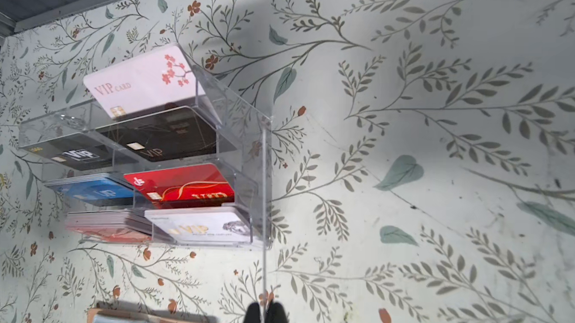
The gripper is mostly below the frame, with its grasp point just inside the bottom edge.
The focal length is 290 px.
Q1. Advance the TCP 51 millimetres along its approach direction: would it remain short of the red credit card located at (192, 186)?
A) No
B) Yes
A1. B) Yes

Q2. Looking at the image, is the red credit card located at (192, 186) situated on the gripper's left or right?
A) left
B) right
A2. A) left

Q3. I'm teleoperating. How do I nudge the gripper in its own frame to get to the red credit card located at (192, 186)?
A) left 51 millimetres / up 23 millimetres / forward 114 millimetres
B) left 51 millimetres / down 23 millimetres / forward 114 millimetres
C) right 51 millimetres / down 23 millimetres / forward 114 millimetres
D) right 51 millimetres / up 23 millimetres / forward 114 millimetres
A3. B) left 51 millimetres / down 23 millimetres / forward 114 millimetres

